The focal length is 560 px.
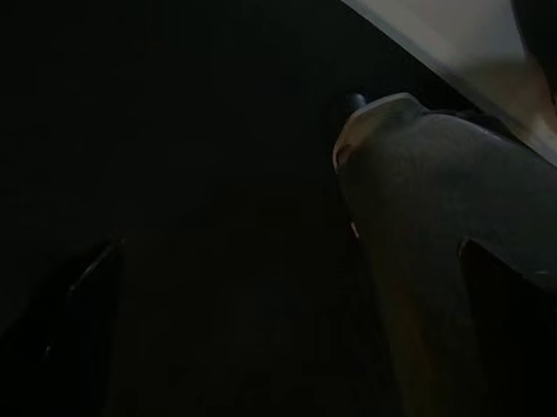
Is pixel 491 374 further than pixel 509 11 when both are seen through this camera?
No

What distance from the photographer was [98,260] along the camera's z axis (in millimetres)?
95

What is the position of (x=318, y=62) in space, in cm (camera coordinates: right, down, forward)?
(4.0, -14.6, 55.4)

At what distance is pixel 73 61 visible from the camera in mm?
551

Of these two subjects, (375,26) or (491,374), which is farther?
(375,26)

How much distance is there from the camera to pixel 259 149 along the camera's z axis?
57.6cm

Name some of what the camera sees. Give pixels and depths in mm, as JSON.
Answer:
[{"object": "black mat", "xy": [91, 83], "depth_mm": 557}]

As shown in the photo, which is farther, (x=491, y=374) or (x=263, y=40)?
(x=263, y=40)

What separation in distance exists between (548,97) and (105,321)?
0.580 meters

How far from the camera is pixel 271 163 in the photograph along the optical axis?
0.580m

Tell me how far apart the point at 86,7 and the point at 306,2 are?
217 mm

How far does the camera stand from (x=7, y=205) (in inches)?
23.23

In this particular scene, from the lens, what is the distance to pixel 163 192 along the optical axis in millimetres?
588

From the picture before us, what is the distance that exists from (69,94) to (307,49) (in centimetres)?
24.7

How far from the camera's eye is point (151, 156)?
1.895ft

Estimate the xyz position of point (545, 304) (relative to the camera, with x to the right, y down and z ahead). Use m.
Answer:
(0.039, 0.014, 0.083)

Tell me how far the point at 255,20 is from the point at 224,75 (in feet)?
0.202

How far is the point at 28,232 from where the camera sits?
598 millimetres
